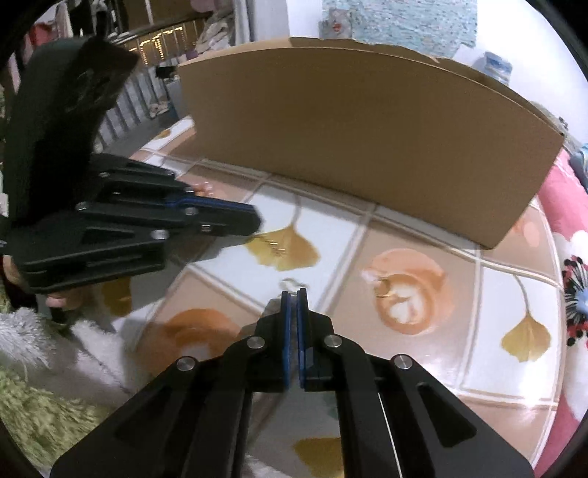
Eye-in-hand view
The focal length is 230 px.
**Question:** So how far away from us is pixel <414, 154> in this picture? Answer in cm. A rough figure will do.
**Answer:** 12

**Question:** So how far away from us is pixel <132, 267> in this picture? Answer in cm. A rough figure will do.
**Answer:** 8

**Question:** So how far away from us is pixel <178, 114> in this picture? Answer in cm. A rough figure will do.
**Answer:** 120

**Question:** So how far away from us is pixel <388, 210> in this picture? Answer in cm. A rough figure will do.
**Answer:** 16

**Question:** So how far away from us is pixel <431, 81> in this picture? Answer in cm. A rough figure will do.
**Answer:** 7

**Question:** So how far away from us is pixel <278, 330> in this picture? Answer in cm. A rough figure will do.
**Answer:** 9

